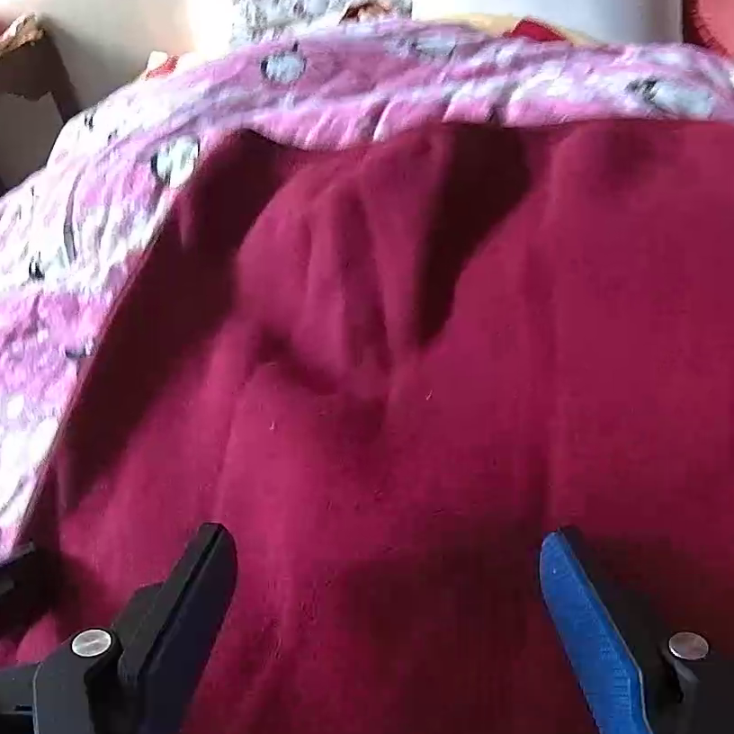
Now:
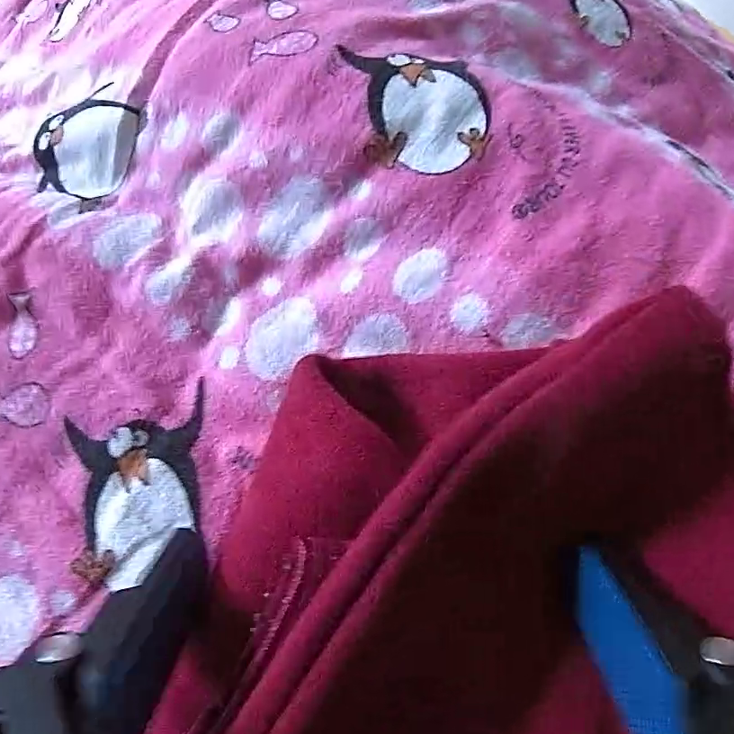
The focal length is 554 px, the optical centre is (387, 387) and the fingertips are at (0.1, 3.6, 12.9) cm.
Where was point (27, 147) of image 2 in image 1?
[26, 275]
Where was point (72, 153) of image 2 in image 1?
[48, 264]
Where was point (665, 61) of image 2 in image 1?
[332, 66]
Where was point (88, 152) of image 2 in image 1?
[55, 259]
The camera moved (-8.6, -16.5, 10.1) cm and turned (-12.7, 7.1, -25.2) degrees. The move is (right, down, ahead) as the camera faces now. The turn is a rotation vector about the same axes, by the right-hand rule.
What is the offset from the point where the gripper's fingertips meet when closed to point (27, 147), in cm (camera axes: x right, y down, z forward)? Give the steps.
Same point in image 1: (26, 275)
Lens distortion: too large to triangulate
Depth: about 15.9 cm
Right of the camera: about -13.3 cm
Down from the camera: about -8.9 cm
From the fingertips = (right, down, depth) - fingertips = (-13.3, -8.9, 15.9) - (0.1, 3.6, 12.9) = (-13.4, -12.5, 3.0) cm
Between the fingers? no
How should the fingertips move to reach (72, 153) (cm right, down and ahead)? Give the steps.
Same point in image 1: (48, 264)
Lens distortion: too large to triangulate
Depth: about 15.5 cm
Right of the camera: about -10.8 cm
Down from the camera: about -8.0 cm
From the fingertips = (right, down, depth) - fingertips = (-10.8, -8.0, 15.5) - (0.1, 3.6, 12.9) = (-10.9, -11.6, 2.6) cm
Between the fingers? no
